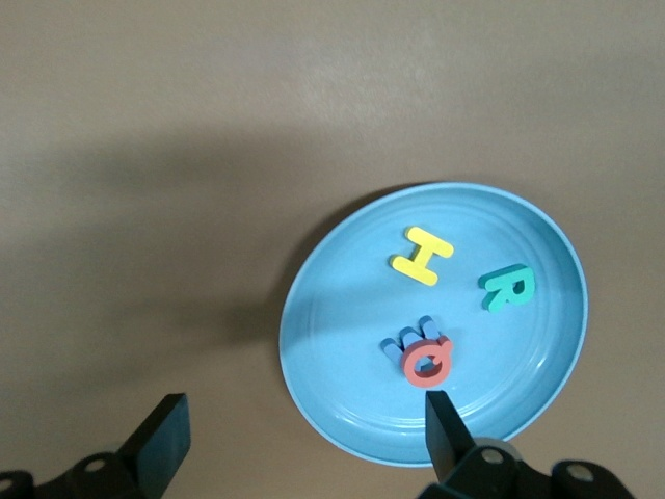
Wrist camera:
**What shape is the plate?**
The plate is round.

**Depth of pixel (207,301) from the viewer in centimeters? Answer in a sentence.**
I'd estimate 25.6 centimeters.

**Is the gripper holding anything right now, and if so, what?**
Nothing, it's open

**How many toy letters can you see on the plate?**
There are four letters on the plate.

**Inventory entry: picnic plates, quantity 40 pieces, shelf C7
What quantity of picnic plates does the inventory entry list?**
40 pieces

**How far would I have to move to get from pixel (563,145) to the dark blue letter @ (406,336) in a straight line in centimeters? Answer in a sentence.**
I get 15.7 centimeters.

